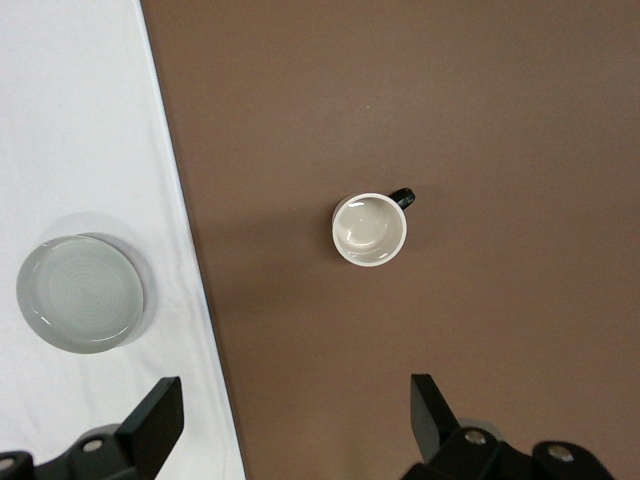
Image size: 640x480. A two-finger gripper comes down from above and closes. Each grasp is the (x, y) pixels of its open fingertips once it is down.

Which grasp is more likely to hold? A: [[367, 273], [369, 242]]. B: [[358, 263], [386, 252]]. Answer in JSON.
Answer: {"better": "A", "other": "too_narrow"}

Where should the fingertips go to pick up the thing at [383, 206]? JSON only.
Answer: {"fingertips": [[369, 243], [375, 272]]}

